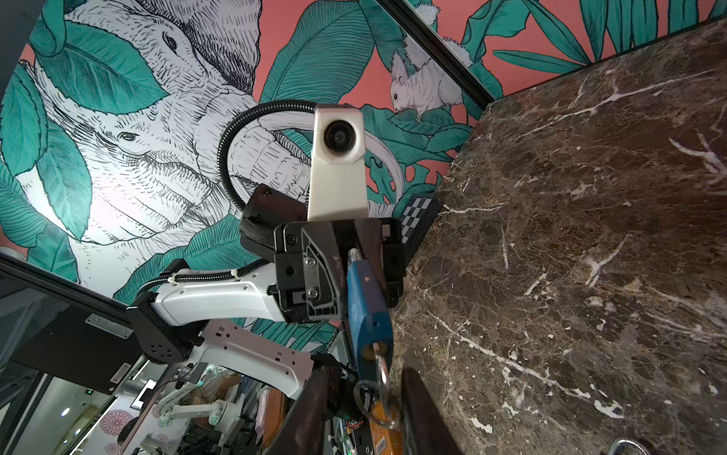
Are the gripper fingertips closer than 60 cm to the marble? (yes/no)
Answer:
yes
